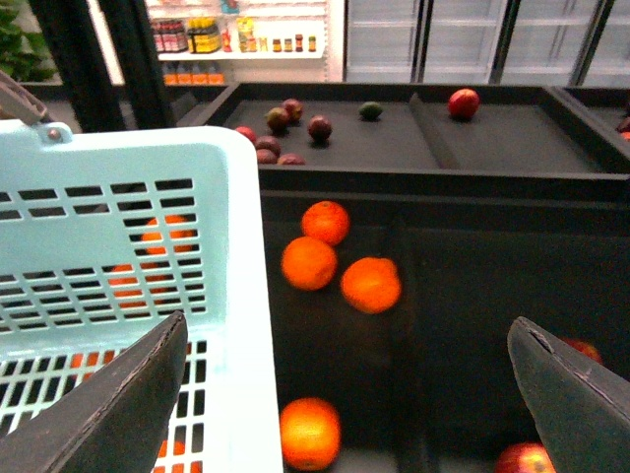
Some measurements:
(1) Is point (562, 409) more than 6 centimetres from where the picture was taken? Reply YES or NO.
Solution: YES.
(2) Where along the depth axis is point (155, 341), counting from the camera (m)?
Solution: That's 0.08 metres.
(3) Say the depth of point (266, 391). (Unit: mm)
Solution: Close to 151 millimetres.
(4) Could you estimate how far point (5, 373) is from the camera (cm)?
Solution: Maybe 34 centimetres.
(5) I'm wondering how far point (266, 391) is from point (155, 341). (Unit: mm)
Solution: I get 77 millimetres.
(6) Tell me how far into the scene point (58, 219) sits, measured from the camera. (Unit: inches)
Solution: 11 inches or so.
